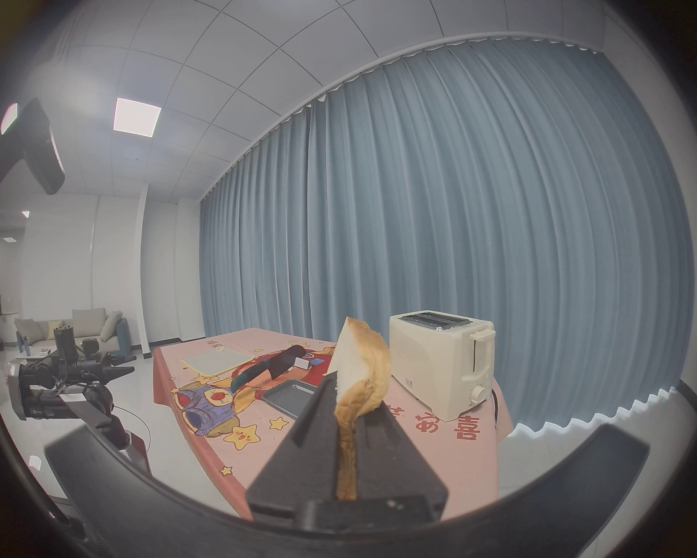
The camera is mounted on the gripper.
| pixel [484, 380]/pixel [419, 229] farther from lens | Pixel [419, 229]. |
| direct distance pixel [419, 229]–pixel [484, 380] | 36.2 inches. |
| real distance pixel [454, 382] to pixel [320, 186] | 60.7 inches. |
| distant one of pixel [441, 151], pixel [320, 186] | Pixel [320, 186]. |
